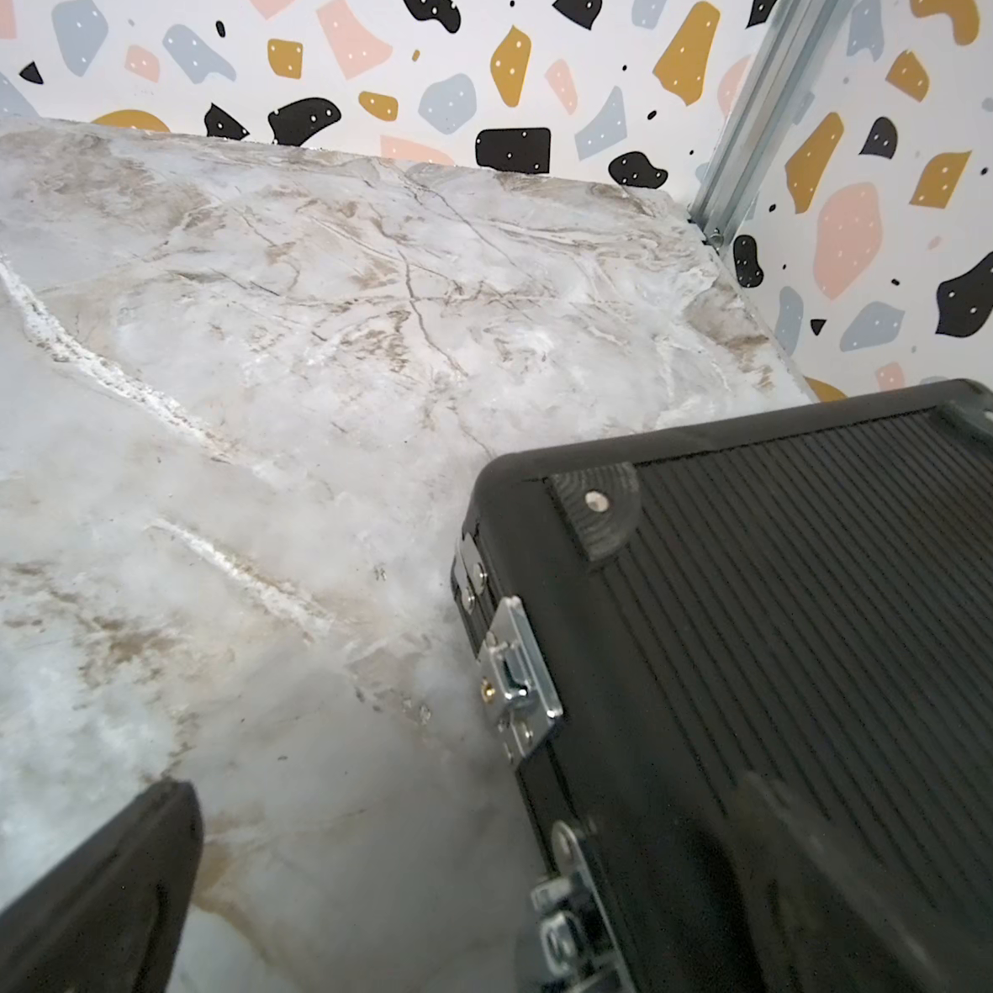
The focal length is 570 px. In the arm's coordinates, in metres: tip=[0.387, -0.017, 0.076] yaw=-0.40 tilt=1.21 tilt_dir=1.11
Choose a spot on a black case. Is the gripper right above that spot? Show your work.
Black case: at (915, 749)
Where the gripper would land: (435, 883)
Error right in the image ≈ 0.091 m
Error up in the image ≈ 0.014 m
Image right, in the arm's axes = (cos(yaw), sin(yaw)) = (cos(-0.40), sin(-0.40)) = (0.921, -0.389)
Image up, in the arm's axes = (-sin(yaw), cos(yaw)) = (0.389, 0.921)
Move = error right * image right + error up * image up = 0.091 * (0.921, -0.389) + 0.014 * (0.389, 0.921) = (0.089, -0.023) m
Target = tip + move = (0.387, -0.017) + (0.089, -0.023) = (0.476, -0.040) m
Distance to move = sqrt(0.089^2 + (-0.023)^2) = 0.092 m
Lined up (within 0.02 m)? 0.092 >= 0.02, so no
